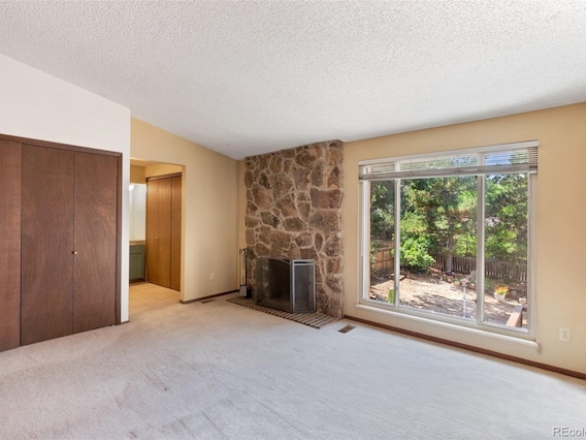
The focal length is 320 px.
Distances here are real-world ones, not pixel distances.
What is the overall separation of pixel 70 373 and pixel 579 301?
441cm

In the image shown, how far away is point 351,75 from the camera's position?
8.76ft

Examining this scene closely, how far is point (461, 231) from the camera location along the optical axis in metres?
3.46

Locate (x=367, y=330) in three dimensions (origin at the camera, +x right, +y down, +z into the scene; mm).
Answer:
(903, 1329, 3862)

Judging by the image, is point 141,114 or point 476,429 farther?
point 141,114

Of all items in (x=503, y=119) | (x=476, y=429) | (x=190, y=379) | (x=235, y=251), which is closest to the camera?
(x=476, y=429)

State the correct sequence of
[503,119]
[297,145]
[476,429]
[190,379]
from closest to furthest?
[476,429], [190,379], [503,119], [297,145]

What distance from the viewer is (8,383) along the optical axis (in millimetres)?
2530

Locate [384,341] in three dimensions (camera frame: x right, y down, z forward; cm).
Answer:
(100, 133, 350)

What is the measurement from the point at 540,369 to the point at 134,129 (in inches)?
207

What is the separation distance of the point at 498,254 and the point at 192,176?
167 inches

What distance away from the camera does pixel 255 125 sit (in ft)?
13.1

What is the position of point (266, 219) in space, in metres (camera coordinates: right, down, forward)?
(-0.43, -0.01, 5.23)

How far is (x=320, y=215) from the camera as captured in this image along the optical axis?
448cm

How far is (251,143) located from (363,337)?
120 inches

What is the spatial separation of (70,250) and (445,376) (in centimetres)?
406

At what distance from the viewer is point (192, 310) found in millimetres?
4567

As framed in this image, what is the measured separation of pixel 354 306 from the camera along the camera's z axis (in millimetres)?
4230

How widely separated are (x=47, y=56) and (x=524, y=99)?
14.3 ft

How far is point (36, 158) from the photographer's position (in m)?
3.34

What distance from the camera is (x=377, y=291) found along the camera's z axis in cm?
416

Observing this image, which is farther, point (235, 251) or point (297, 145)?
point (235, 251)

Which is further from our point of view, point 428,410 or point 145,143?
point 145,143
